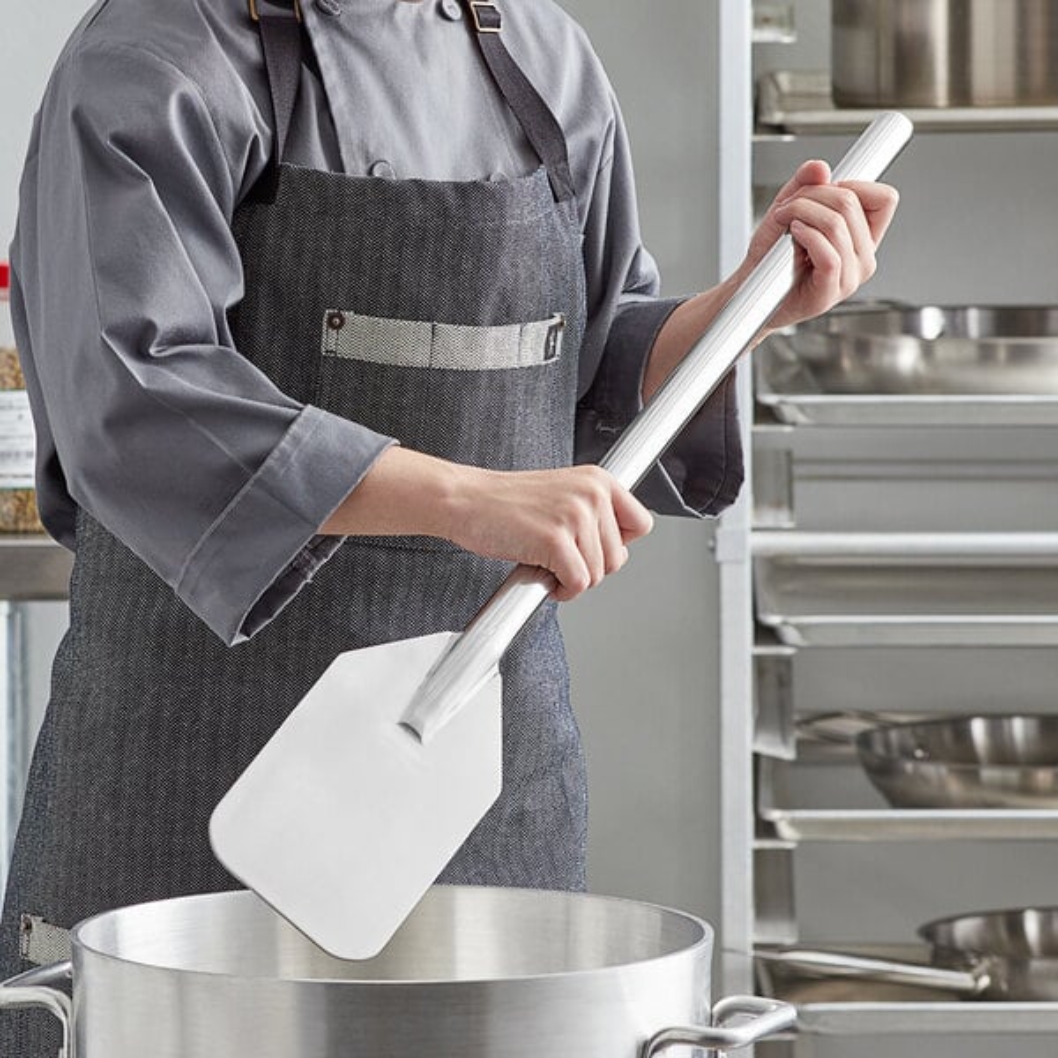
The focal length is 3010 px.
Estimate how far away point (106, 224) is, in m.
2.125
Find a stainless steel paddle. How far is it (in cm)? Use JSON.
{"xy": [443, 699], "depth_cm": 186.4}
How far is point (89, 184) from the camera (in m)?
2.148
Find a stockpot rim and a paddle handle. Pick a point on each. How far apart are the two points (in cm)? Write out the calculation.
Stockpot rim: at (425, 981), depth: about 173.1 cm
Paddle handle: at (640, 447), depth: about 200.7 cm
Gap across the image: about 34.2 cm
Depth gap = 200.7 - 173.1 = 27.6 cm
Total distance = sqrt(gap across the image^2 + depth gap^2) = sqrt(34.2^2 + 27.6^2) = 43.9 cm
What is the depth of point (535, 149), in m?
2.427
